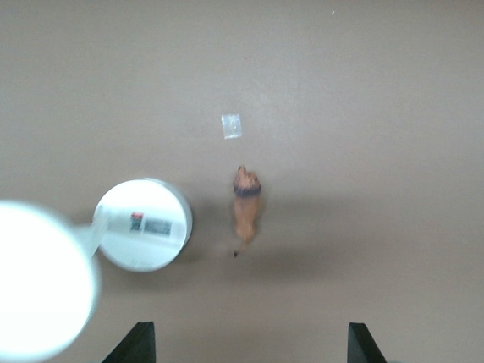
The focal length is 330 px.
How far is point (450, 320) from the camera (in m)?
0.500
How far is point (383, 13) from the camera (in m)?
0.421
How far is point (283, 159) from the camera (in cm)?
44.6
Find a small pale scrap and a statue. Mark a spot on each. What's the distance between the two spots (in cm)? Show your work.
Small pale scrap: at (231, 126), depth ≈ 43.5 cm
Statue: at (247, 205), depth ≈ 39.9 cm
Offset across the image ≈ 10.7 cm
Depth offset = 43.5 - 39.9 = 3.6 cm
Distance = √(offset across the image² + depth offset²) = √(10.7² + 3.6²) = 11.3 cm
